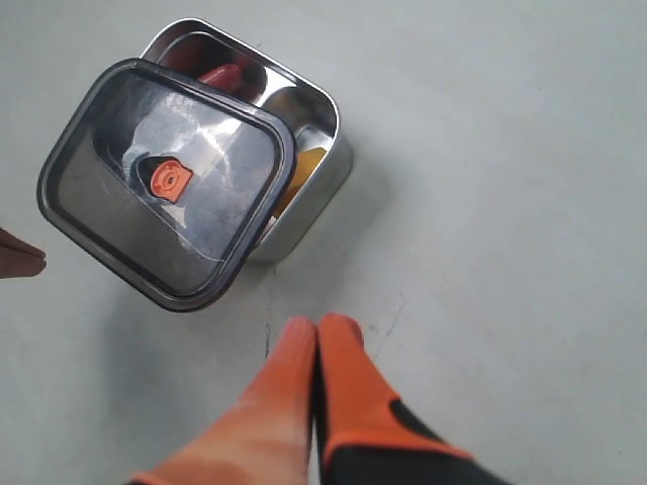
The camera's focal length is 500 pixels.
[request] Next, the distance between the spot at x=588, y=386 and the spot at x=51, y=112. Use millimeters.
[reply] approximately 610 millimeters
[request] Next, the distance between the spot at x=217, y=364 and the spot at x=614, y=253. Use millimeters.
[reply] approximately 296 millimeters
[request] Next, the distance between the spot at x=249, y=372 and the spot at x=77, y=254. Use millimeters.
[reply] approximately 241 millimeters
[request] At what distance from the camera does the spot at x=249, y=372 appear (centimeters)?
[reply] approximately 38.6 centimeters
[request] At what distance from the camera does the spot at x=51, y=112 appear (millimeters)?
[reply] approximately 597 millimeters
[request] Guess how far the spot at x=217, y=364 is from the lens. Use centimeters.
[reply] approximately 39.9 centimeters
